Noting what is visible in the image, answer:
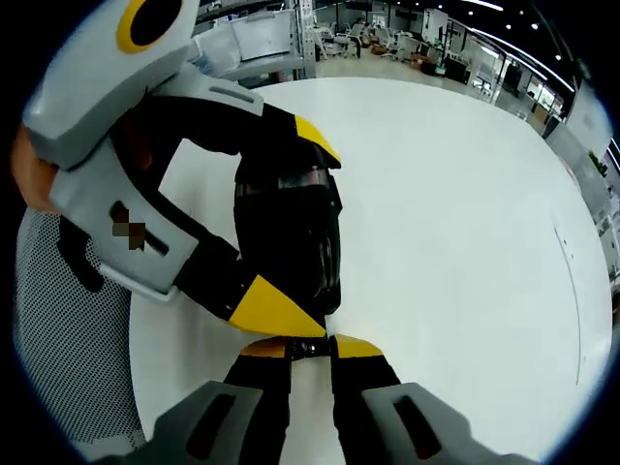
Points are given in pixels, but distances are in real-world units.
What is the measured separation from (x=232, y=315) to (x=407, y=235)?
0.141 meters

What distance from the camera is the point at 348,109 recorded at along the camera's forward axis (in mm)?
256

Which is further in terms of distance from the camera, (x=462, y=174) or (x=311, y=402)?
(x=462, y=174)

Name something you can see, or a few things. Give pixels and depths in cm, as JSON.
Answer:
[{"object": "blade", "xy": [310, 349], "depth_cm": 11.1}]

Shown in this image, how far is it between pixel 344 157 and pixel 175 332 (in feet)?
0.750

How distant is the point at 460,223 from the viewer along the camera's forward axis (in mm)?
157

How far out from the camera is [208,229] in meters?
0.169

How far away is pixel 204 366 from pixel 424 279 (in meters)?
0.176

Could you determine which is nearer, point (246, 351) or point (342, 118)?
point (246, 351)

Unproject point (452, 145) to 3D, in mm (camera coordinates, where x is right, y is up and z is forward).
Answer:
(196, 131, 215)

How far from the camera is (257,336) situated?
0.125m

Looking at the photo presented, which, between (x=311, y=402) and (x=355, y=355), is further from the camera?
(x=311, y=402)

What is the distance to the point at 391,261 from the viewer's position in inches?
5.71

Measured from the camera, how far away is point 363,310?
13.0 centimetres

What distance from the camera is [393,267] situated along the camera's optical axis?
14.2cm

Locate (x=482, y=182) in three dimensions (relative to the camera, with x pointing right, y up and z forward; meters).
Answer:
(0.212, 0.071, 0.182)

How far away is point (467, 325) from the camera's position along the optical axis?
0.376ft

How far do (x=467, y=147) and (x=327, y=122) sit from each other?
0.210 metres
